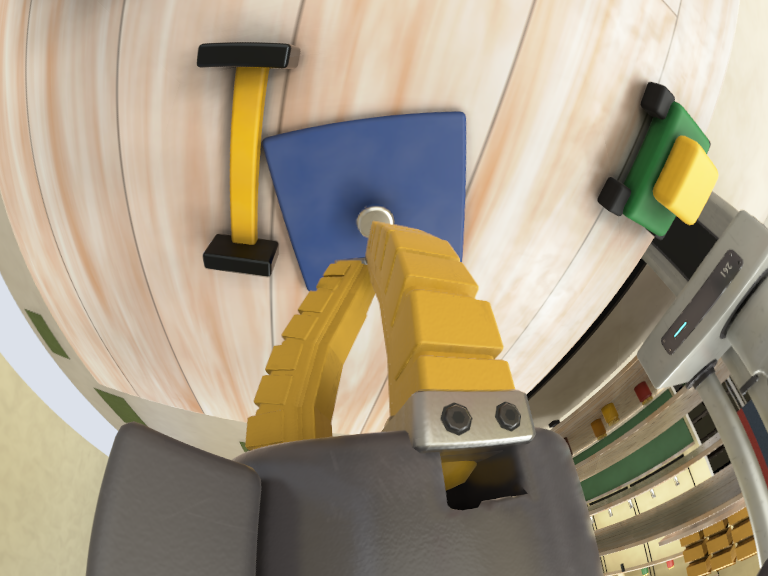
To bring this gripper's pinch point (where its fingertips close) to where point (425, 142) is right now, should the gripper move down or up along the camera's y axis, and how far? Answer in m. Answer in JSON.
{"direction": "up", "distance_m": 0.084}

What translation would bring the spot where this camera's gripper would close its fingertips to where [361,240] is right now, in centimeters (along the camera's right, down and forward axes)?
(-1.5, -2.6, 8.6)

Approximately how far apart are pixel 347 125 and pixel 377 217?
0.06 meters

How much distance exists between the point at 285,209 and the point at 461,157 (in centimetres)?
12.9

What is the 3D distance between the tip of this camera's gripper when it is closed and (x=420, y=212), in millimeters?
91

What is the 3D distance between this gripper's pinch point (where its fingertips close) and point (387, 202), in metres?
0.08

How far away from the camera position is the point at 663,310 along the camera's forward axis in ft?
5.64

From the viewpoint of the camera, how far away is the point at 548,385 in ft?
7.17

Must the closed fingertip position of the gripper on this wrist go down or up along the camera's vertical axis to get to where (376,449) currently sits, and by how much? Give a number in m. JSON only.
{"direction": "down", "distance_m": 0.032}

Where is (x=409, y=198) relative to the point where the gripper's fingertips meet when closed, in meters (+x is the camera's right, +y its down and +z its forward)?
(0.020, -0.053, 0.066)

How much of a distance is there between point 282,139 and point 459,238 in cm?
15.0

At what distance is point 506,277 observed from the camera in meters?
0.27

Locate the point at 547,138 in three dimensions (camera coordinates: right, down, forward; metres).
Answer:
(0.122, -0.112, 0.184)

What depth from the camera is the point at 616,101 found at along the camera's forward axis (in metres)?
0.16

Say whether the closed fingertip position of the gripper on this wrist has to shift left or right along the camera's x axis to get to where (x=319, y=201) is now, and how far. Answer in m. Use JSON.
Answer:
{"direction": "left", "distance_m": 0.043}

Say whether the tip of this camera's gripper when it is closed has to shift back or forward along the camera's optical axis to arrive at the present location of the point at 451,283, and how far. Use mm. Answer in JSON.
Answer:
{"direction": "back", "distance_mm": 79}

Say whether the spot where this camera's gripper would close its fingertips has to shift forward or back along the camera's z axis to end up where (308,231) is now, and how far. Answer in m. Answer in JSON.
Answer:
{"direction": "forward", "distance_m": 0.077}

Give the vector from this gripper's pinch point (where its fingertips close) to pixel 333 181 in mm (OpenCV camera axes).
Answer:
(-32, -62, 53)

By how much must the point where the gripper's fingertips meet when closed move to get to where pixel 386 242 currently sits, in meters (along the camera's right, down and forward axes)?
(0.003, -0.003, -0.054)

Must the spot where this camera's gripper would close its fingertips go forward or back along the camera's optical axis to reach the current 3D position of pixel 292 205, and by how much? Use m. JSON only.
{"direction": "forward", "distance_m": 0.062}
